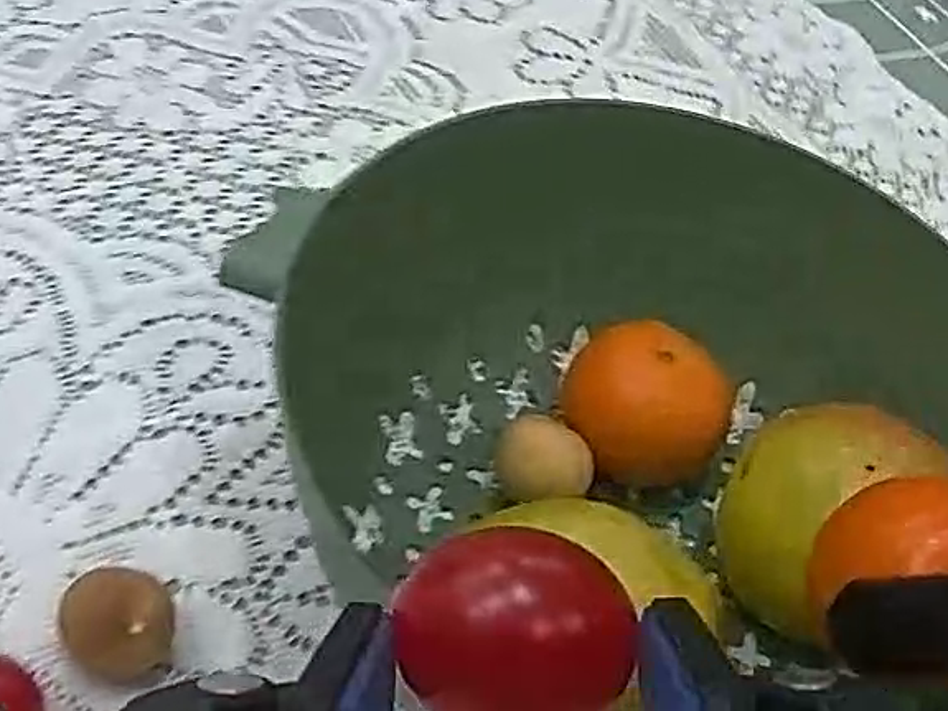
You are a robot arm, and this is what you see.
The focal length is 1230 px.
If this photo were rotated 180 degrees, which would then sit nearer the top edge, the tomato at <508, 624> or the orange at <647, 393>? the tomato
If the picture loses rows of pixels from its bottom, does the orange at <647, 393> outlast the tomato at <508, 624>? yes
